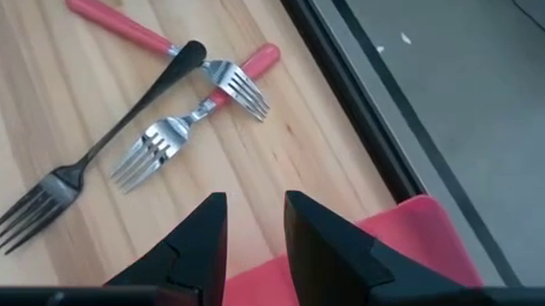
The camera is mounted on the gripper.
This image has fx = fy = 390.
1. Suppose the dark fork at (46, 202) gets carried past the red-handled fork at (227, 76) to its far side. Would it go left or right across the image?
Right.
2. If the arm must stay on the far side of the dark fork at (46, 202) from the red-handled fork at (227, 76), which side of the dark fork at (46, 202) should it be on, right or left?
Left.
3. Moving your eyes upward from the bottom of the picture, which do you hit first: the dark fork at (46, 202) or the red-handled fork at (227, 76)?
The dark fork.
